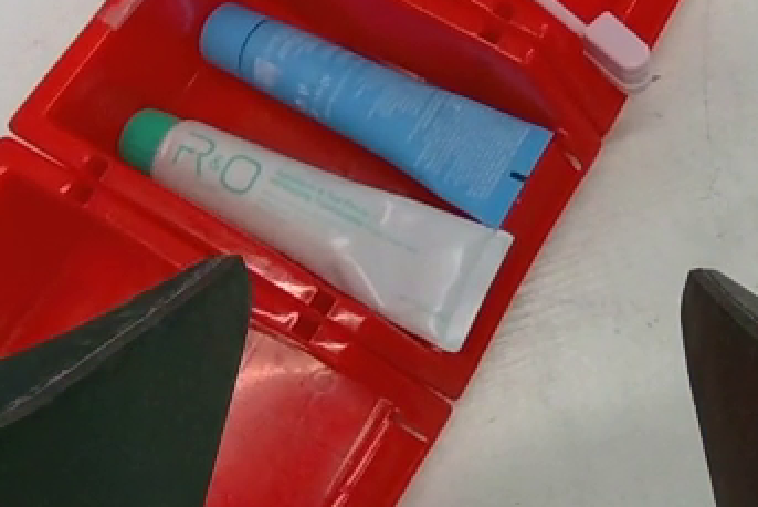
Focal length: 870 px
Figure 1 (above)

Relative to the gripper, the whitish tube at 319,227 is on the left.
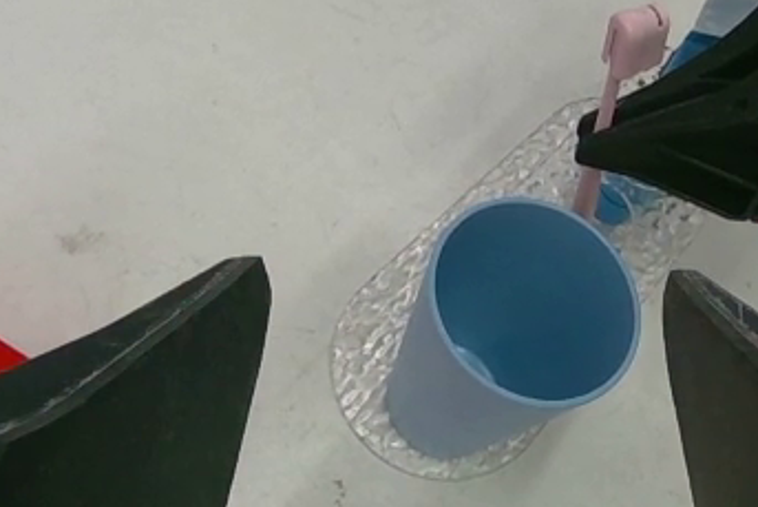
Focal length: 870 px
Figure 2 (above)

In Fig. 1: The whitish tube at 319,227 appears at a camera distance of 32.1 cm.
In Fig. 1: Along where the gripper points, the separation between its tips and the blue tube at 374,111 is 15.3 cm.
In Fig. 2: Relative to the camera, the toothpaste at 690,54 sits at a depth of 40.0 cm.
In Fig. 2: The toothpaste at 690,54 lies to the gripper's right.
